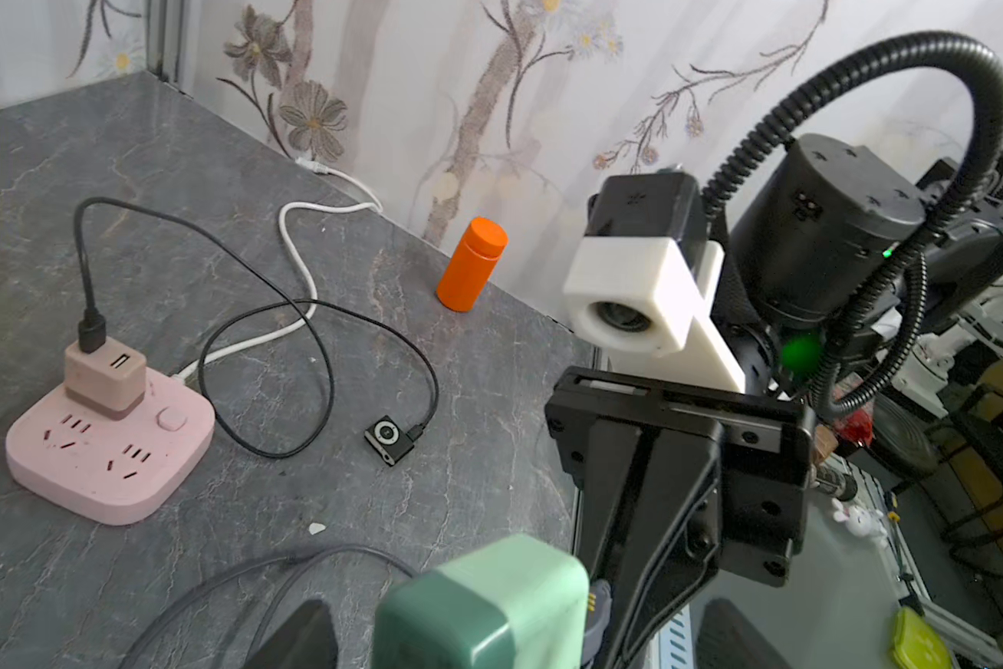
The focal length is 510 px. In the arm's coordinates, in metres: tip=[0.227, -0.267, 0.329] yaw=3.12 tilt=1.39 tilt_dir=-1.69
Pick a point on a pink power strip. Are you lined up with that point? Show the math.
Pink power strip: at (106, 446)
Where the gripper would land if lowered vertically: (508, 628)
Offset right in the image: about -0.168 m
Offset up in the image: about 0.188 m
Image right, in the arm's axes = (cos(yaw), sin(yaw)) = (cos(3.12), sin(3.12)) = (-1.000, 0.022)
Image up, in the arm's axes = (-sin(yaw), cos(yaw)) = (-0.022, -1.000)
Move = offset right * image right + offset up * image up = -0.168 * (-1.000, 0.022) + 0.188 * (-0.022, -1.000) = (0.164, -0.192) m
Goal = tip + move = (0.227, -0.267) + (0.164, -0.192) = (0.391, -0.459) m
Distance to move = sqrt(0.164^2 + (-0.192)^2) = 0.253 m
Lined up (within 0.02 m)? 0.253 >= 0.02, so no
